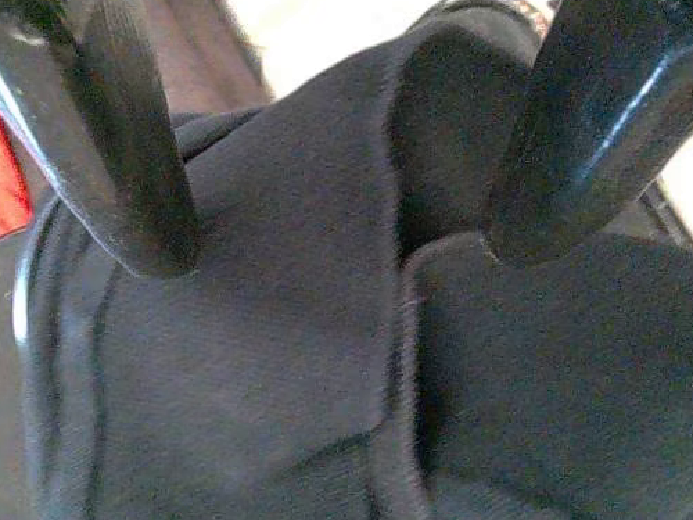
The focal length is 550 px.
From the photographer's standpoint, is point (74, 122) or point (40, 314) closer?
point (74, 122)

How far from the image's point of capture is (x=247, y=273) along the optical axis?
0.11 metres

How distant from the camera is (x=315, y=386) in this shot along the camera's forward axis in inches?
3.79

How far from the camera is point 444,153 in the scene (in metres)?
0.11

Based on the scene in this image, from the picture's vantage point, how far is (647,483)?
0.11 m

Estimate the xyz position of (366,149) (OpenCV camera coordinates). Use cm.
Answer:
(0.4, -2.0, 10.0)

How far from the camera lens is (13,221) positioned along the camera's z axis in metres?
0.58

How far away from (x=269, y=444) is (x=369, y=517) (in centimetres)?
2.3

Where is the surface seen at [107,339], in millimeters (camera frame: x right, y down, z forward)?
(-53, 17, 118)

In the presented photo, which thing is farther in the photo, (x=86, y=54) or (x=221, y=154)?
(x=221, y=154)

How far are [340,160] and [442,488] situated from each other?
6.8 cm

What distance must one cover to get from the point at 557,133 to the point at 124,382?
98 millimetres

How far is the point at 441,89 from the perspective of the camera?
0.355 ft

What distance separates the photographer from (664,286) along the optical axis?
0.12 metres

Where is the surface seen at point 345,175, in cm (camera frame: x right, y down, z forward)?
(0.0, -1.6, 10.3)

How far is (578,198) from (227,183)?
0.212 feet

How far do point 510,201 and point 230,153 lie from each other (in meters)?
0.06

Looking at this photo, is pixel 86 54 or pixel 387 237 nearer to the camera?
pixel 86 54

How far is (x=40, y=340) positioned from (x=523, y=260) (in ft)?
0.35

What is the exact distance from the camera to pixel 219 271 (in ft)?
0.36

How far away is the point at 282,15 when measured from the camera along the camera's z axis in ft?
2.77
